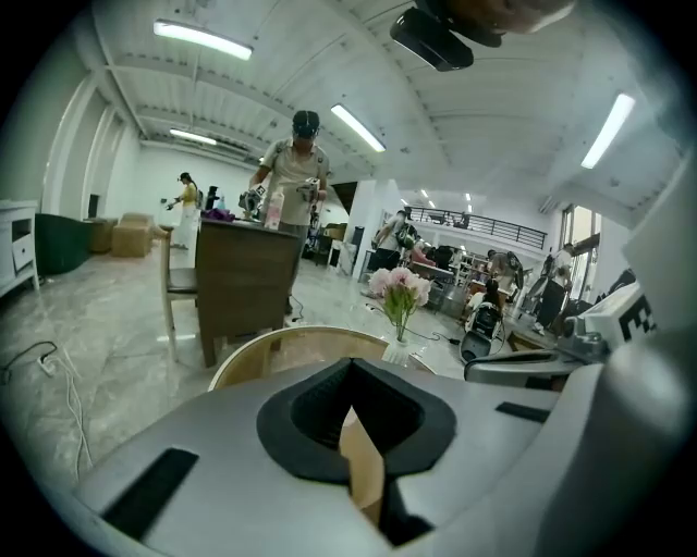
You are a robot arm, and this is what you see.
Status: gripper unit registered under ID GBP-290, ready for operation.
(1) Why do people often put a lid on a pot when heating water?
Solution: A lid keeps the heat in, so the water boils faster.
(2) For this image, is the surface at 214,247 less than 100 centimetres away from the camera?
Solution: Yes.
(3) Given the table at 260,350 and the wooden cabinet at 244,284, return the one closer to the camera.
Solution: The table, I think.
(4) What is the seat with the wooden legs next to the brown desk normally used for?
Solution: Sitting on
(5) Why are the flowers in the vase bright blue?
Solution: The flowers are actually pink, not blue.
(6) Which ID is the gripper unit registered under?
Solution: The gripper unit is registered under ID GBP-290.
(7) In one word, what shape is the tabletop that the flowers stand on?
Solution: Round
